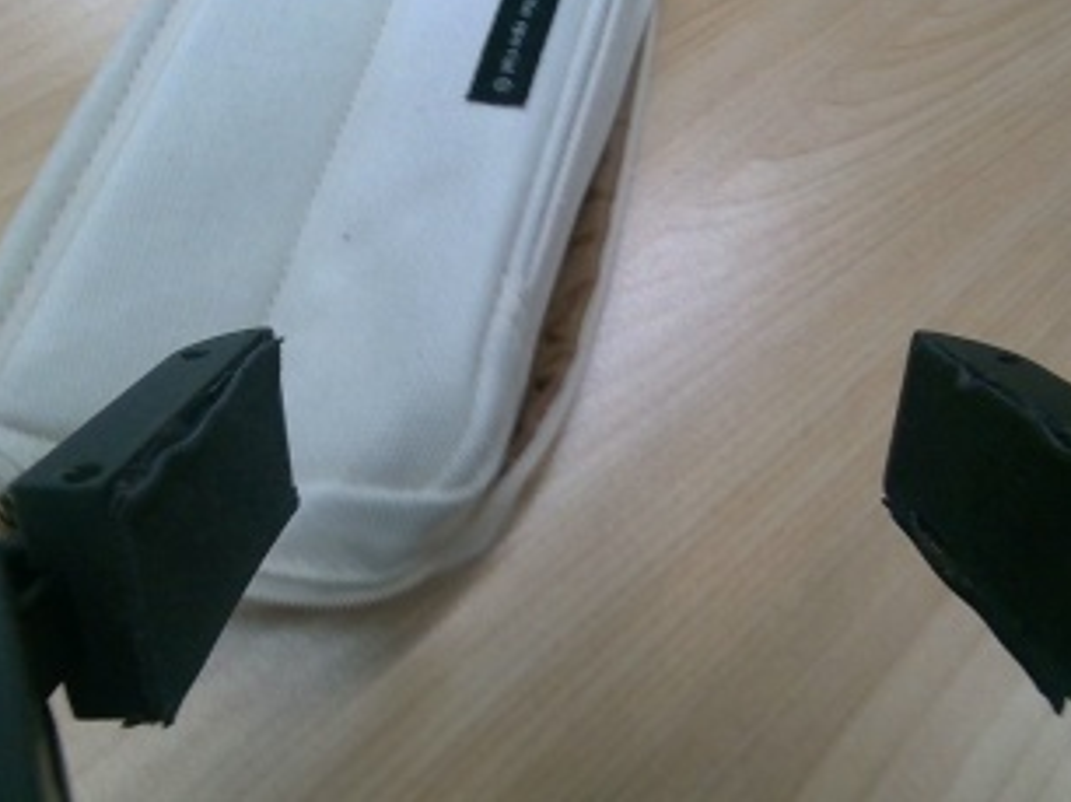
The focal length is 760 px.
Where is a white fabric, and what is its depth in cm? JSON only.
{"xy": [281, 187], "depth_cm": 18.8}
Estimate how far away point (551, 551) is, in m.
0.163
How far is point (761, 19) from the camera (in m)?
0.223
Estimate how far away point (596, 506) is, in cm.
16.7
